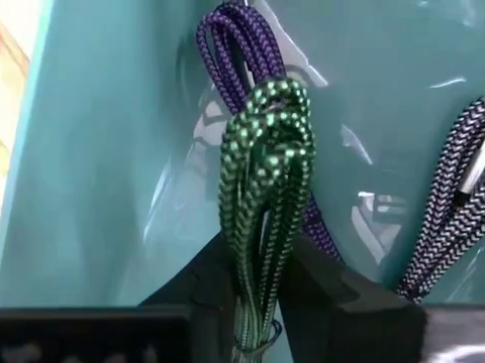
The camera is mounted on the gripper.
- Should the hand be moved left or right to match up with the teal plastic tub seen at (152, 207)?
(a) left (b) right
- a
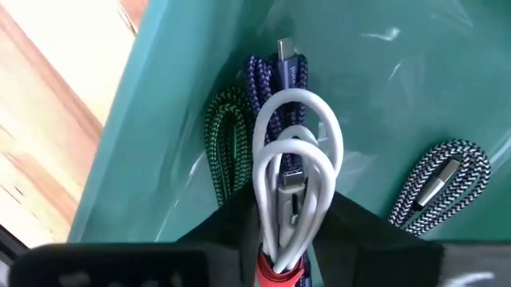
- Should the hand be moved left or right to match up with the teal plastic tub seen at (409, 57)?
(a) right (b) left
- a
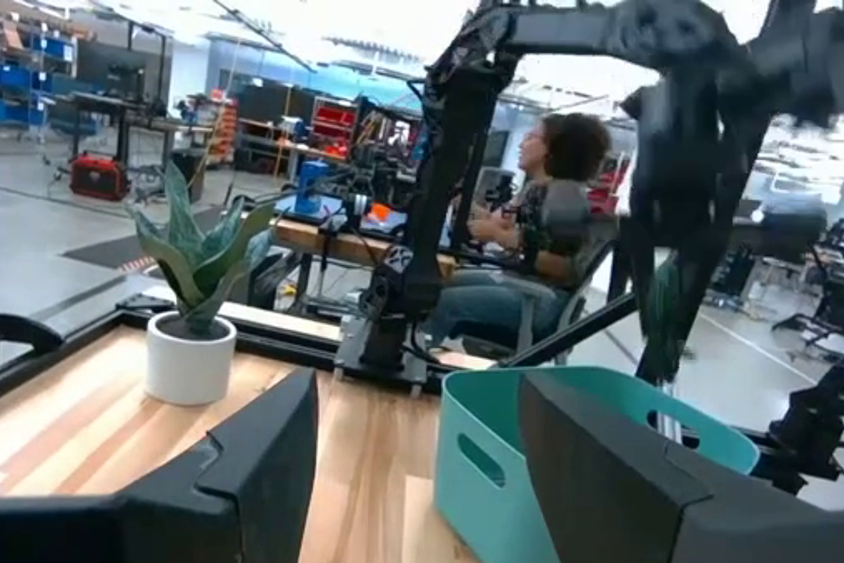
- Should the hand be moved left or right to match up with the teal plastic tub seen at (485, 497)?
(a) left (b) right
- b
